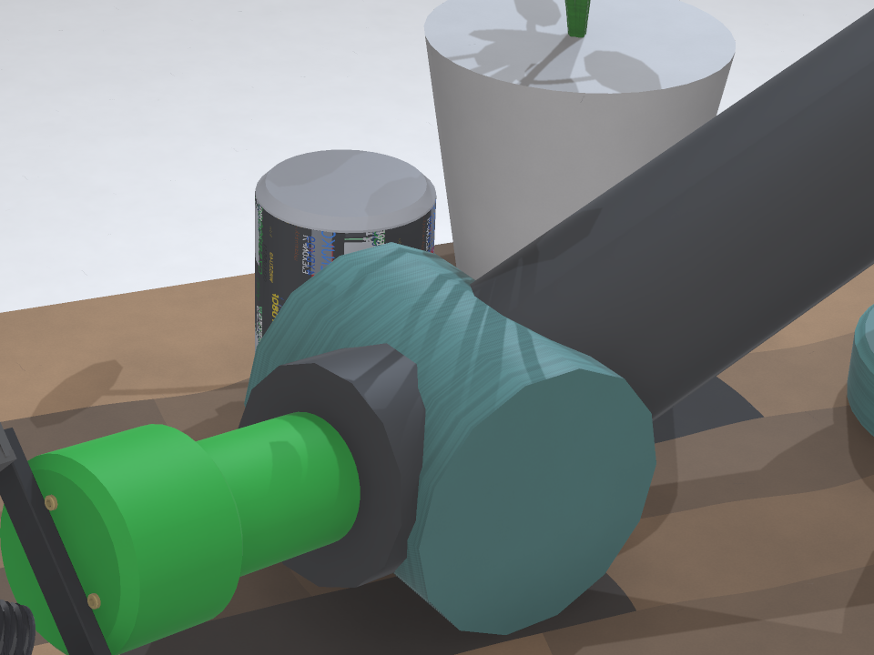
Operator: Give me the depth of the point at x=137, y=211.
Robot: Roughly 288.2 centimetres.
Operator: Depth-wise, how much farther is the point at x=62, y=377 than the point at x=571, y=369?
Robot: by 19.4 centimetres
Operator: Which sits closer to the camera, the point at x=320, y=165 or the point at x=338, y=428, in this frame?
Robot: The point at x=338, y=428 is the nearer one.
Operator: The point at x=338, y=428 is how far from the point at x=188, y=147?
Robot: 235.4 centimetres or so.
